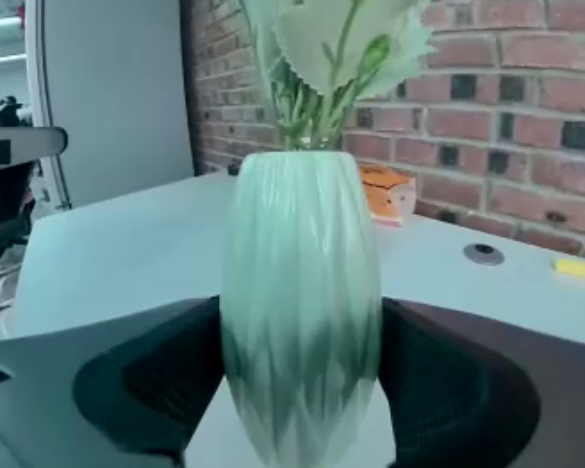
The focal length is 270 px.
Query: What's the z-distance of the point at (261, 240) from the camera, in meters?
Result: about 0.073 meters
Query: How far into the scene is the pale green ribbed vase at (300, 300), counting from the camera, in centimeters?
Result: about 7.4 centimeters
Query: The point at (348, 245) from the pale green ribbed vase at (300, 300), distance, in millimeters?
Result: about 20 millimeters
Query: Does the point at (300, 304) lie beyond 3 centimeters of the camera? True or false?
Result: true
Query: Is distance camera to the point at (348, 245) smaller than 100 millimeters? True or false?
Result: true
